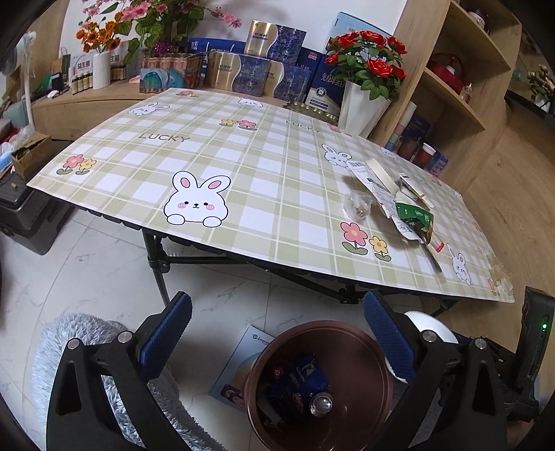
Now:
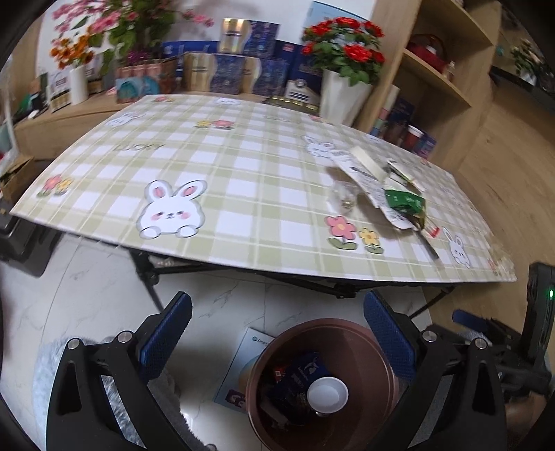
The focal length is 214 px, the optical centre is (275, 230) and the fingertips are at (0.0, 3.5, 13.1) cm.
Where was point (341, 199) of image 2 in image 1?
[356, 207]
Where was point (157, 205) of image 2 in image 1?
[183, 195]
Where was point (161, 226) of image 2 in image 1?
[186, 214]
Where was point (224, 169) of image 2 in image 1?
[248, 168]
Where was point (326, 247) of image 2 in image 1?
[339, 250]
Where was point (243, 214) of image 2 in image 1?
[265, 211]
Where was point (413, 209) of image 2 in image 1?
[422, 222]
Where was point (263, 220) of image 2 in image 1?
[283, 219]
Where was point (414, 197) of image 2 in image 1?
[423, 212]
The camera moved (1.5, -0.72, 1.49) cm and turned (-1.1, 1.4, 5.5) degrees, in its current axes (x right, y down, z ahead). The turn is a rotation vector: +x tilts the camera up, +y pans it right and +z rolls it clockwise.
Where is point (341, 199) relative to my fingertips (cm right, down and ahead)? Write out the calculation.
In image 1: (356, 207)
Lens distortion: small
Without the rotation = (356, 207) rotated by (1.1, -1.4, -5.5) degrees = (348, 196)
Disparity in x = 348 - 341 = 7 px, too small to triangulate
Estimated depth ≈ 27.1 cm
Right of the camera ≈ 8.7 cm
Down from the camera ≈ -4.1 cm
From the fingertips = (right, down, depth) - fingertips = (8.7, -4.1, 27.1) - (0.0, 3.5, 13.1) = (8.7, -7.6, 14.0) cm
Between the fingers? no
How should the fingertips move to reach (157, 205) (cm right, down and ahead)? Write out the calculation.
In image 1: (183, 195)
Lens distortion: too large to triangulate
Estimated depth ≈ 20.7 cm
Right of the camera ≈ -12.9 cm
Down from the camera ≈ -2.7 cm
From the fingertips = (right, down, depth) - fingertips = (-12.9, -2.7, 20.7) - (0.0, 3.5, 13.1) = (-12.9, -6.2, 7.6) cm
Between the fingers? no
